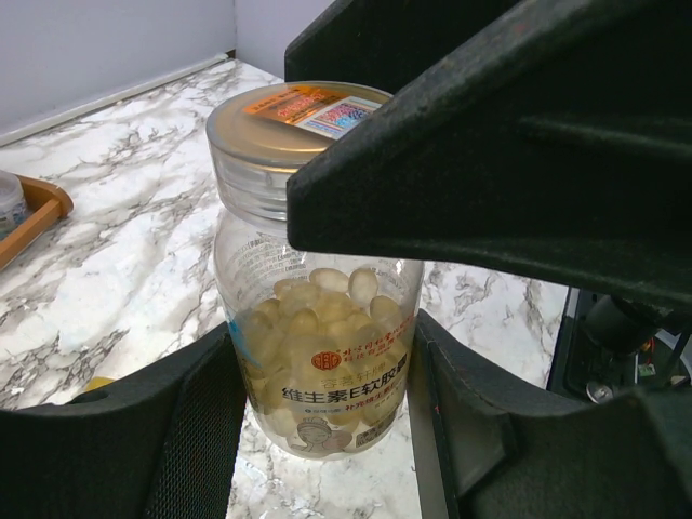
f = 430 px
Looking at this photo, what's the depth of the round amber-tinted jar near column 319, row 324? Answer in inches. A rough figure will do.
3 inches.
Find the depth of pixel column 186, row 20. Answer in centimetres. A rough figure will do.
74 centimetres.
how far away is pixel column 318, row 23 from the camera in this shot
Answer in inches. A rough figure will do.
4 inches.
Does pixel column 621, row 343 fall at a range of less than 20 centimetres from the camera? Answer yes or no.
No.
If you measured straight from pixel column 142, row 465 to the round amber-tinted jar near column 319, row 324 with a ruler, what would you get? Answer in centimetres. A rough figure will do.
4 centimetres.
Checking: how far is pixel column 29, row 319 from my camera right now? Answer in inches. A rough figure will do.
15 inches.
